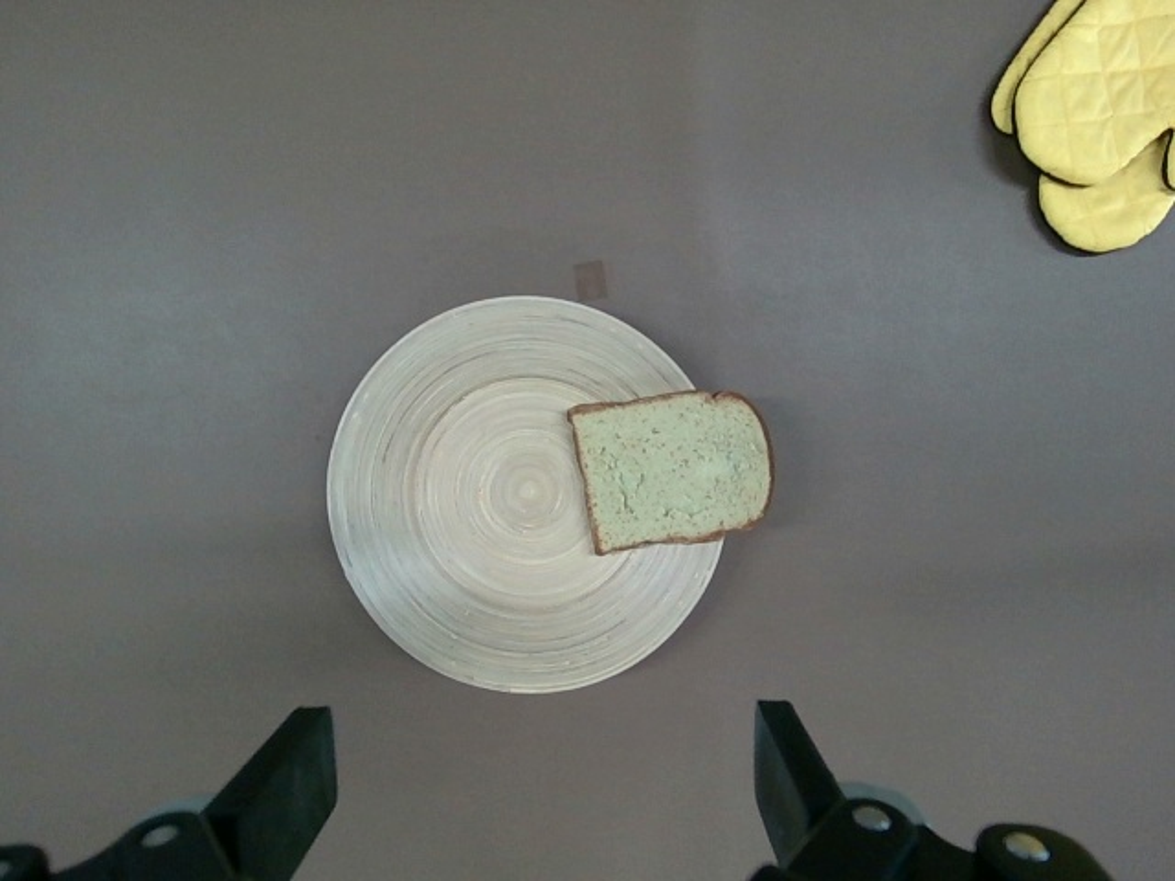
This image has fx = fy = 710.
(1) The brown crust stays put; if you carried the plate located at 454,487 there, would you move it right or left across the image?
Solution: right
(2) Which horizontal direction does the plate located at 454,487 take toward the bread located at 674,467 in this image, right or left?
Solution: right
(3) Looking at the gripper camera image, is the bread wider than 6 centimetres? Write 1 for yes and 0 for no.
Solution: 1
